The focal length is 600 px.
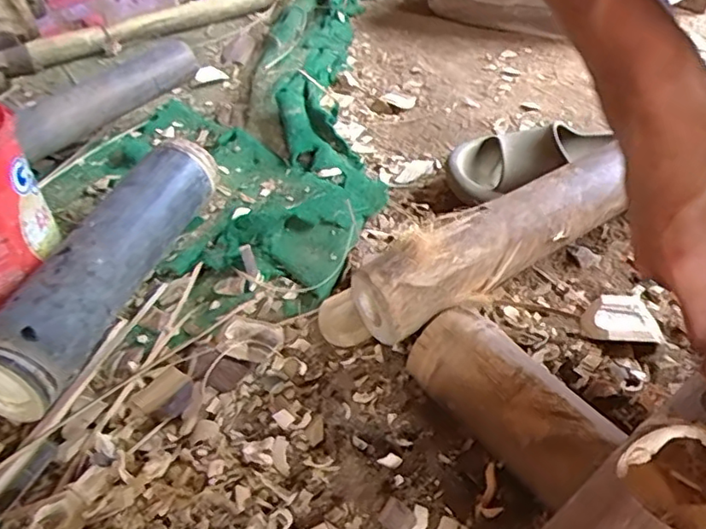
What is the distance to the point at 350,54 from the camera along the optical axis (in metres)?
0.907

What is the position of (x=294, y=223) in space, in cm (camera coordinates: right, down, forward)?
(-5.5, -3.8, 56.7)

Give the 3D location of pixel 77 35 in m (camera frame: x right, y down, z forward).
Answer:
(-0.409, -0.340, 0.898)

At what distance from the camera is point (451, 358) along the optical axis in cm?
42.8

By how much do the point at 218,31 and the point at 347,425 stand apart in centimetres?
81.0

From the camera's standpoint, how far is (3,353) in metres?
0.407

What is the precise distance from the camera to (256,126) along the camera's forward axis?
73.2 cm

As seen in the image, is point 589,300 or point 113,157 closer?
point 589,300

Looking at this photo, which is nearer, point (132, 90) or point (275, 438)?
point (275, 438)

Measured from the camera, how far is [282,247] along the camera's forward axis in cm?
55.3

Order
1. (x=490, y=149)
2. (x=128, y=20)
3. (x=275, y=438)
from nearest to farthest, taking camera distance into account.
(x=275, y=438), (x=490, y=149), (x=128, y=20)

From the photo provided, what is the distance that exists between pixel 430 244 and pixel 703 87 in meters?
0.223

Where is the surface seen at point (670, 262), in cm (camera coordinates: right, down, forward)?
(14.3, -0.1, 26.7)

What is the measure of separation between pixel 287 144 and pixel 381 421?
399mm

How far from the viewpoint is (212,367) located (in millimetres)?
457

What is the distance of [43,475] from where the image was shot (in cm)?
41.0

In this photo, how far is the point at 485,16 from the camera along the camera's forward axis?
3.194 ft

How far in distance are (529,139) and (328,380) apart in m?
0.324

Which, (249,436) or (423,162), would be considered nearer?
(249,436)

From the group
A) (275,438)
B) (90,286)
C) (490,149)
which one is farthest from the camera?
(490,149)

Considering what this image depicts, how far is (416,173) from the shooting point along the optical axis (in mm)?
663

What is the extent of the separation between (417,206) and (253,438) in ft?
0.949

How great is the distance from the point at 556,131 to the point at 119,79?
0.478 meters
